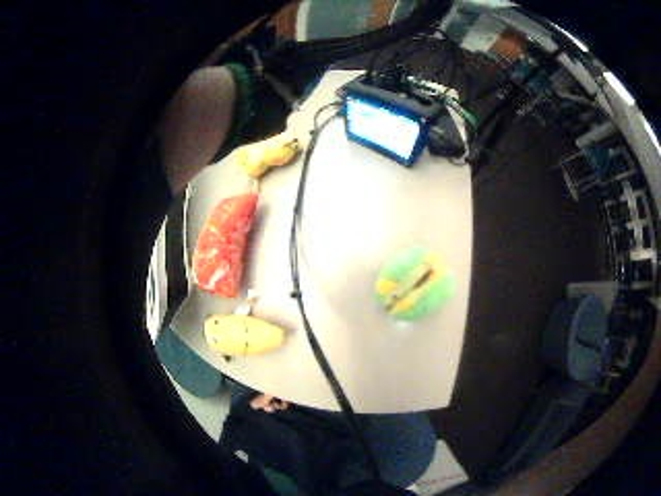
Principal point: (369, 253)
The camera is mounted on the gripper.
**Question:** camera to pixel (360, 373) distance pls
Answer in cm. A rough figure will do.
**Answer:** 20 cm

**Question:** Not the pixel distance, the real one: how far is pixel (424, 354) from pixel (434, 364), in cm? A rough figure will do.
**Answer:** 3 cm

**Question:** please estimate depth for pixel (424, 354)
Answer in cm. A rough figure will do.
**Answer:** 20 cm

